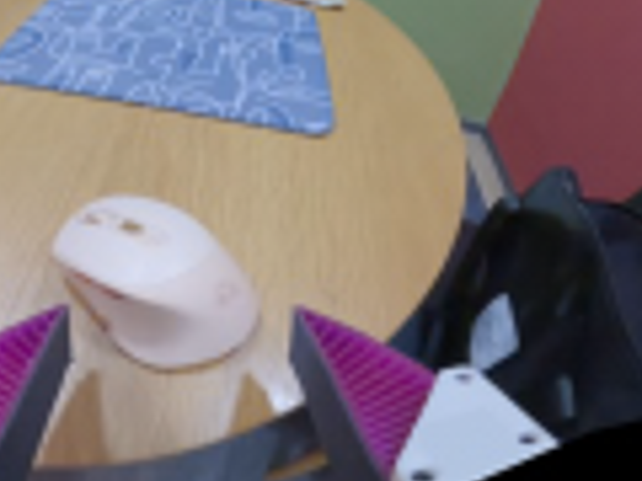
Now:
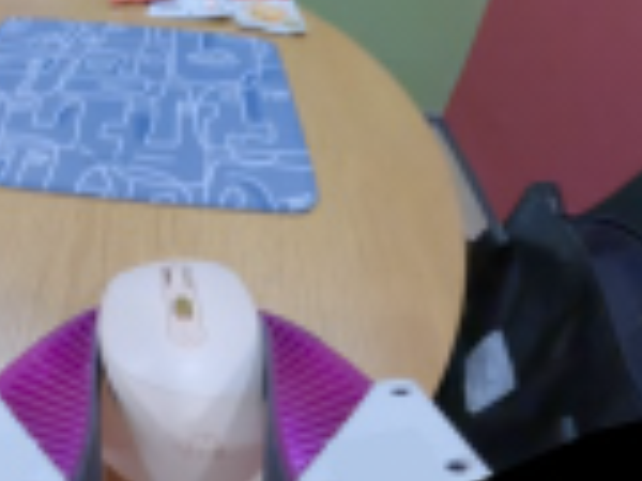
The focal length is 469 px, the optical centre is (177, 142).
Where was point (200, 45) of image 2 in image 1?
[247, 7]
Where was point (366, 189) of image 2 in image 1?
[379, 127]
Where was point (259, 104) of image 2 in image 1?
[292, 53]
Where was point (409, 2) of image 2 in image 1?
[460, 8]
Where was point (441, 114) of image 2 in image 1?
[487, 123]
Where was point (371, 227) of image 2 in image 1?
[379, 155]
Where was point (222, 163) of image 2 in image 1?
[253, 90]
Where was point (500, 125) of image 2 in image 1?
[541, 136]
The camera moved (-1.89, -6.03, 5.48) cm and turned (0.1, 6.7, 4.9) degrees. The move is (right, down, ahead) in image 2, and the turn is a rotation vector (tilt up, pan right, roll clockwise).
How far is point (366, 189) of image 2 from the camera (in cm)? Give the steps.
Match in image 1: (379, 127)
Lens distortion: too large to triangulate
Depth by eye ≈ 33.5 cm
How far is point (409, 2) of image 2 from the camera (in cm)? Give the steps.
Match in image 1: (460, 8)
Lens distortion: too large to triangulate
Depth by eye ≈ 141.3 cm
